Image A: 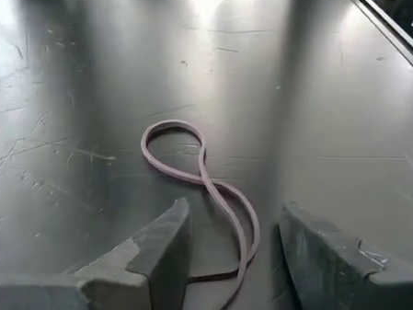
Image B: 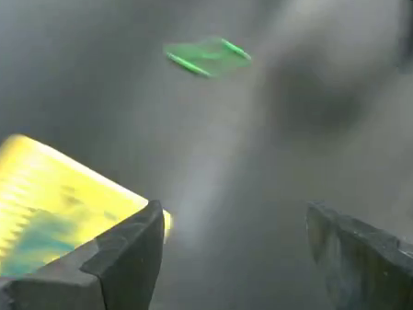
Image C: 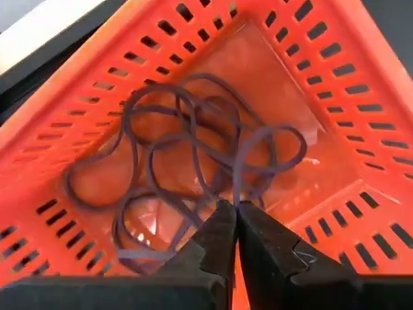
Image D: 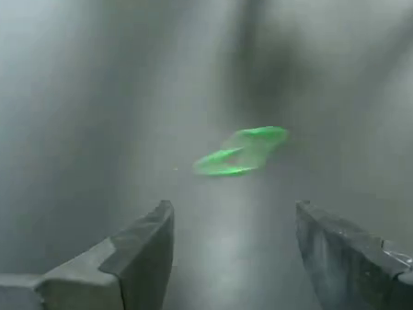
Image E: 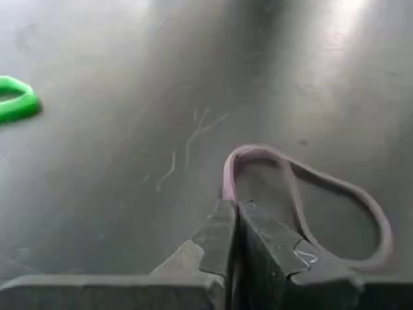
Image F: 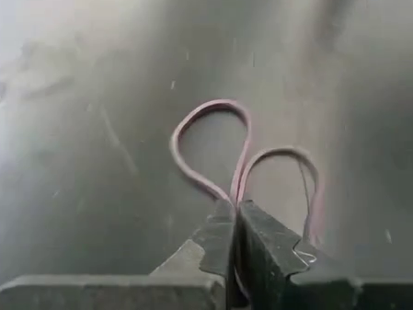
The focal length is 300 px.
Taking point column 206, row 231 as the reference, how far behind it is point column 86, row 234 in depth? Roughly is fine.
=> 0.03 m.
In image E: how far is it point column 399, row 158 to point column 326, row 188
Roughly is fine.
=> 0.04 m.
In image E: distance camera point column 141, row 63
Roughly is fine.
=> 0.16 m.
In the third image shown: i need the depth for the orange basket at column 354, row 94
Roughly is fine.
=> 0.09 m.
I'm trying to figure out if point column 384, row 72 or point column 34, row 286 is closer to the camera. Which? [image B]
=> Point column 34, row 286.
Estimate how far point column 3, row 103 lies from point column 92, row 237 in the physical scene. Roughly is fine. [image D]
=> 0.15 m.
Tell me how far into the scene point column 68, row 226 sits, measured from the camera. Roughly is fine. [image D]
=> 0.24 m.
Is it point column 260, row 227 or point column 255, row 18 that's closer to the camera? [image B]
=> Point column 260, row 227.
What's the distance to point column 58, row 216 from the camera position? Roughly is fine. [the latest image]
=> 0.11 m.
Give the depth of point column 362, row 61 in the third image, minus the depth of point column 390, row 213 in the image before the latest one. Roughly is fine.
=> -0.04 m.
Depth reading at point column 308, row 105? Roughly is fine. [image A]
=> 0.16 m.
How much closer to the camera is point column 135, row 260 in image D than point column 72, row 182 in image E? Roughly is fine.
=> 0.05 m.
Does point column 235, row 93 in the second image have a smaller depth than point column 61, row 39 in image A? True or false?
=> False.
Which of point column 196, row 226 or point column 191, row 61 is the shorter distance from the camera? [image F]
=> Point column 196, row 226.
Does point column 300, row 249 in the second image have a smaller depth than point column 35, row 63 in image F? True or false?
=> False.
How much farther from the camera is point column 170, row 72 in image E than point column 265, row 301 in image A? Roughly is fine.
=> 0.07 m.
